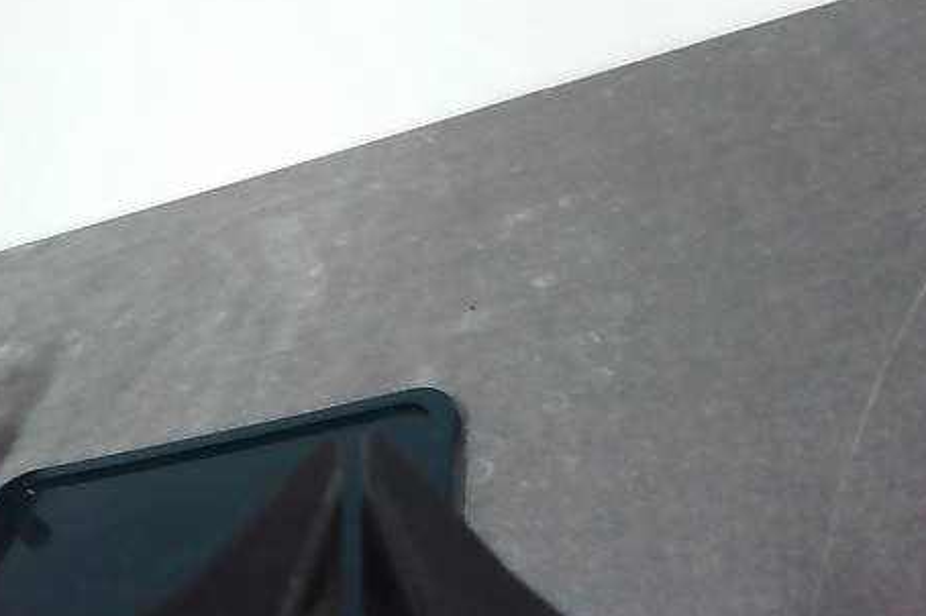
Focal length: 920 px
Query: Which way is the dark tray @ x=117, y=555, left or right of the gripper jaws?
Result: left
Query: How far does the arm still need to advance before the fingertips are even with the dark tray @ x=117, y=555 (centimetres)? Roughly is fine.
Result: 25 cm
